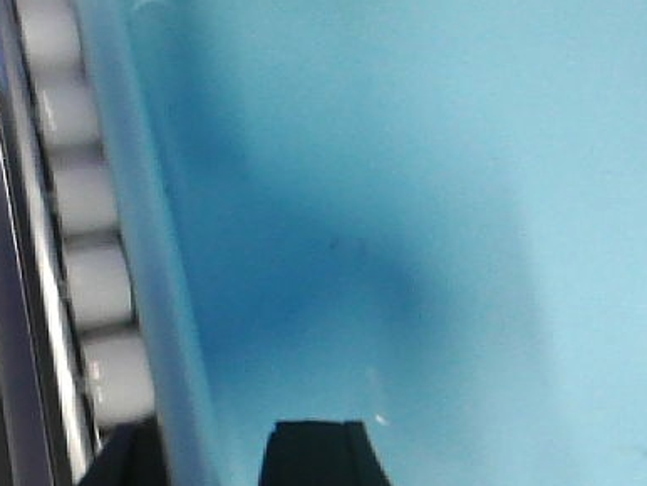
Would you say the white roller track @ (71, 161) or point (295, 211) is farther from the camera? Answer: the white roller track @ (71, 161)
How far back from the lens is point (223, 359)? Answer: 21.3 centimetres
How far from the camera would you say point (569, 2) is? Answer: 20.8 centimetres
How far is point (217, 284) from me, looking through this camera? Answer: 21.6 centimetres
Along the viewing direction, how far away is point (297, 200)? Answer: 21.1 centimetres
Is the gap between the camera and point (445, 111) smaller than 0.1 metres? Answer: no
